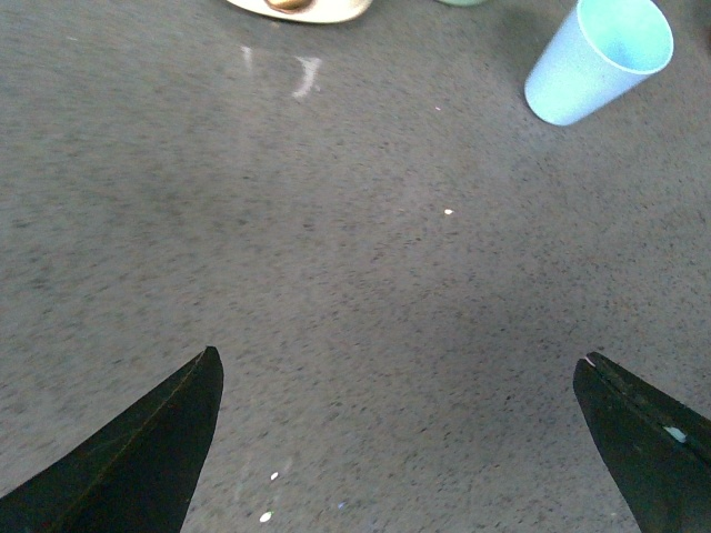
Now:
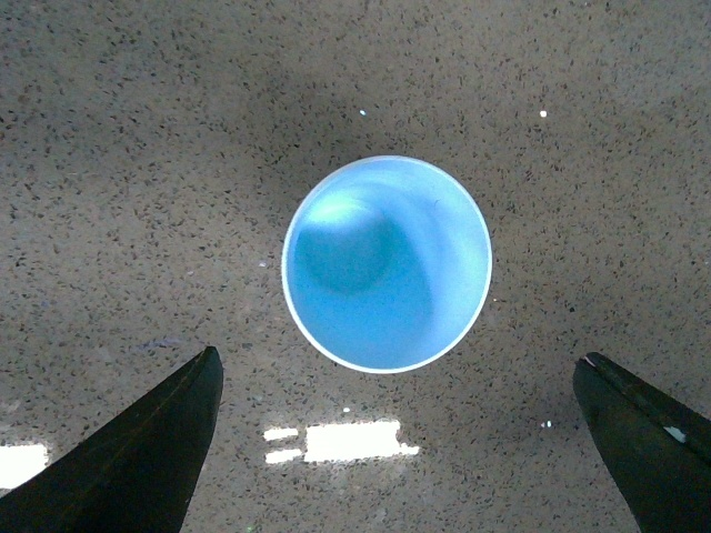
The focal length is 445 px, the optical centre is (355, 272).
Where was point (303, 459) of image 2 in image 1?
hidden
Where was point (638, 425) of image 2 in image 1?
on the gripper
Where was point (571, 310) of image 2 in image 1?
out of view
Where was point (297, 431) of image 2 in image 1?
hidden
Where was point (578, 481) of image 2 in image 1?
out of view
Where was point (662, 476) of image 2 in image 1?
on the gripper
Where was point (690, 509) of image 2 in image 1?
on the gripper
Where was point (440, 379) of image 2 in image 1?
out of view
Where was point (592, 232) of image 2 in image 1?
out of view
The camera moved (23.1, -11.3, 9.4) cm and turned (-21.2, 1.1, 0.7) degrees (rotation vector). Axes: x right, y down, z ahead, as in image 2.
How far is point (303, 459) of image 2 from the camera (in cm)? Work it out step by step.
Same point in image 1: hidden, so can't triangulate
Estimated depth ≈ 24.0 cm
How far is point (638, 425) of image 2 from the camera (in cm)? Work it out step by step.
Same point in image 1: it moves with the camera, so can't triangulate
Estimated depth ≈ 8.1 cm
